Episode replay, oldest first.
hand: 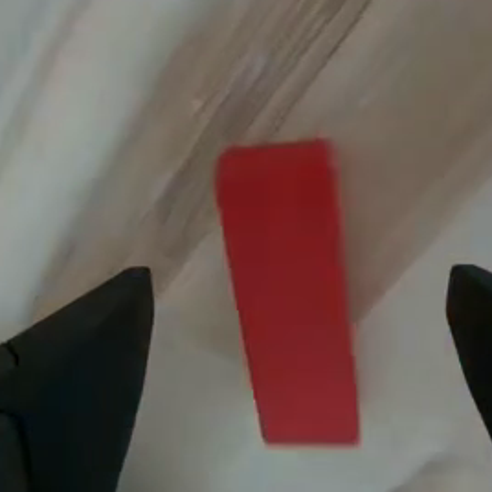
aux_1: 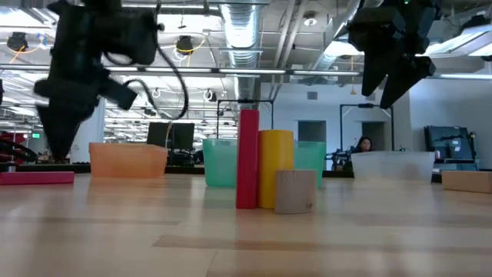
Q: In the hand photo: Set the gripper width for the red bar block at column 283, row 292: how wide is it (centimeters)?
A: It's about 2.6 cm across.
